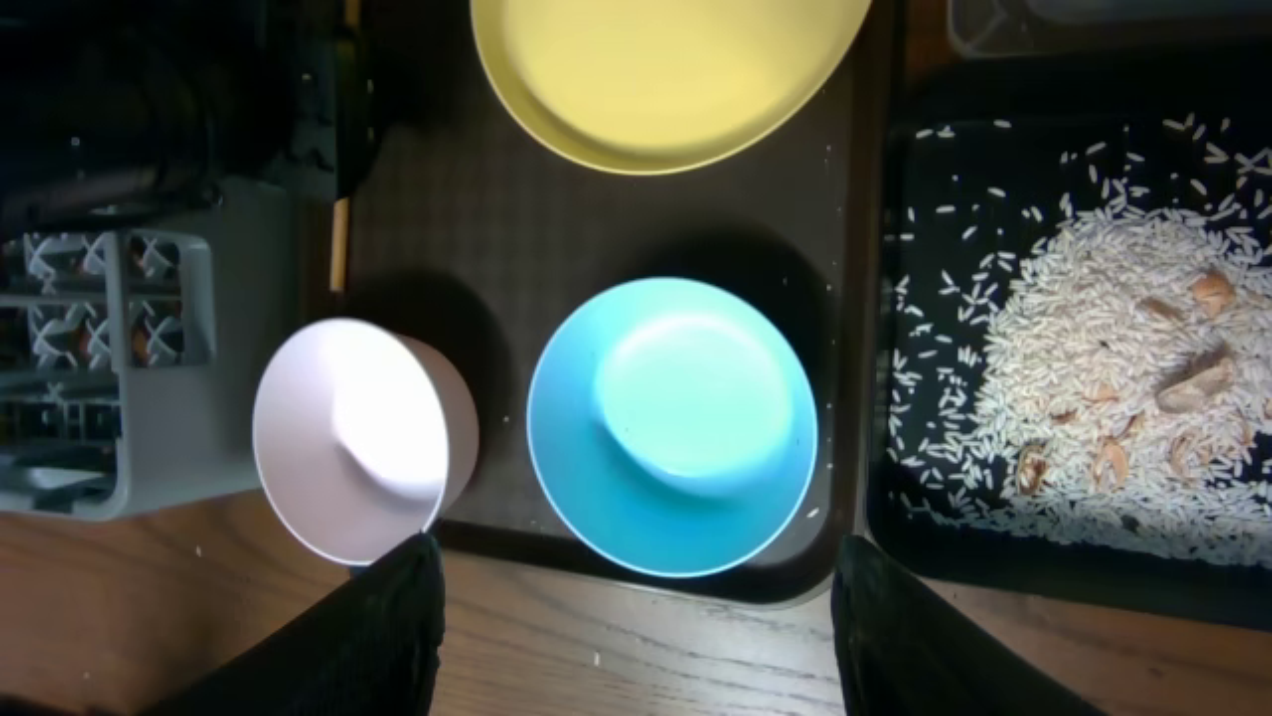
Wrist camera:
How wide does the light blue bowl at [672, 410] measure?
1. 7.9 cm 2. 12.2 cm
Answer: 2.
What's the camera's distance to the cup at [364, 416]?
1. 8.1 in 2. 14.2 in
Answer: 2.
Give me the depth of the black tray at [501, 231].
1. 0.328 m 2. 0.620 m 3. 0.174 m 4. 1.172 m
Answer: 1.
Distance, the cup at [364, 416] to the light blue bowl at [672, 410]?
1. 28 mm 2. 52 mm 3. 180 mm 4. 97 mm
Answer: 3.
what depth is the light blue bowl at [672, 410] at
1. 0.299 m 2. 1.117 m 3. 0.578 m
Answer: 1.
